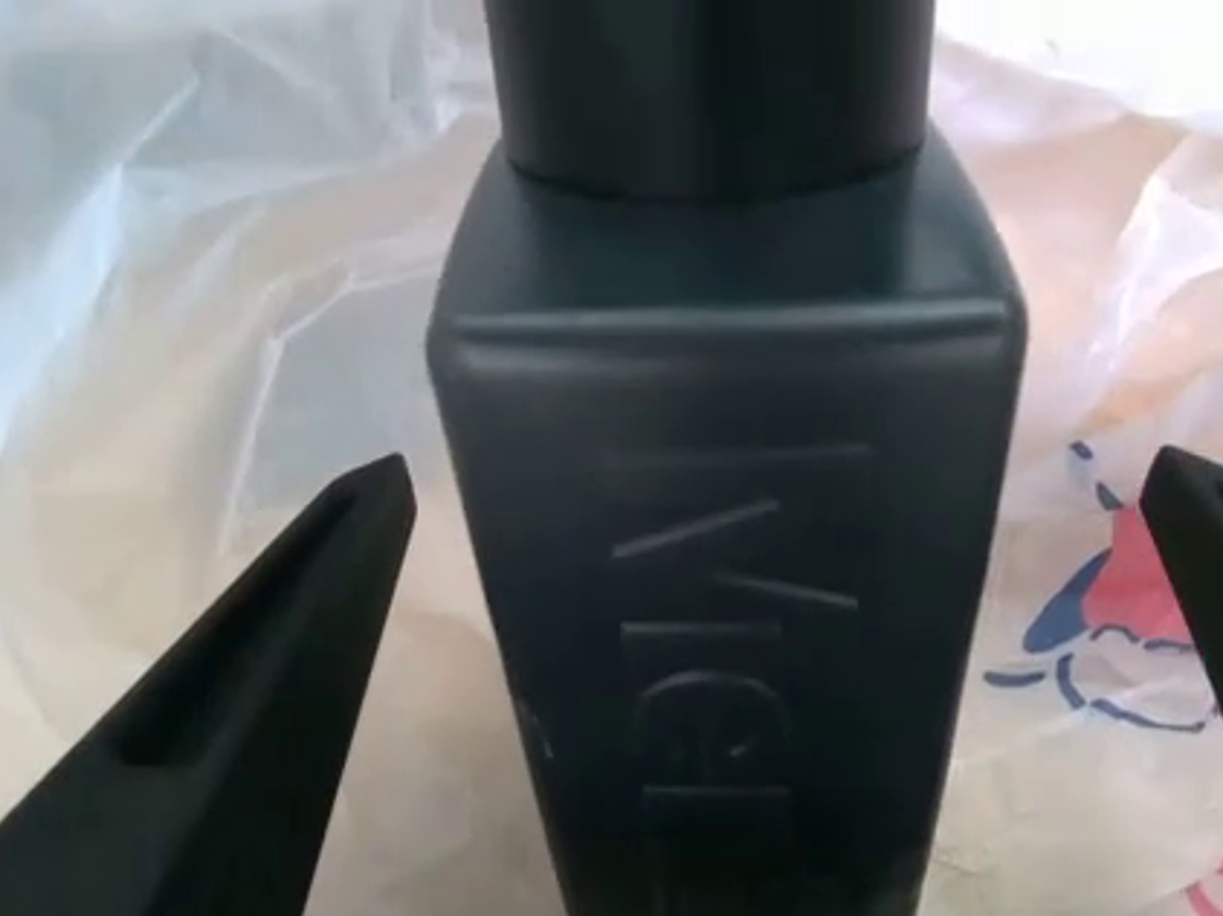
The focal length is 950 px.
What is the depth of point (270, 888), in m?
0.081
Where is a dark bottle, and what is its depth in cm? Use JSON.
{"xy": [728, 329], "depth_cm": 5.5}
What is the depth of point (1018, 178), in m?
0.167
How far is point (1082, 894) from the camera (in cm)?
12.0
